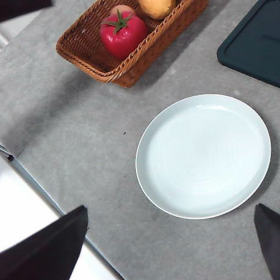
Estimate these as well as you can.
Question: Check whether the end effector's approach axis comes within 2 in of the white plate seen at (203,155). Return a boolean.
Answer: False

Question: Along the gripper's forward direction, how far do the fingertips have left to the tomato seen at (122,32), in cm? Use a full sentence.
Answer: The tomato seen at (122,32) lies ahead of the gripper tips, along the gripper axis, by 41.1 cm.

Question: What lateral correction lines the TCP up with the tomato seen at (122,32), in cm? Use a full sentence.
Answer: The horizontal offset in the image from the tool tip to the tomato seen at (122,32) is 8.4 cm to the left.

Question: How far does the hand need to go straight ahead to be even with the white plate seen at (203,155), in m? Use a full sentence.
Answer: For the fingertips to be even with the white plate seen at (203,155), the arm must advance 0.247 m.

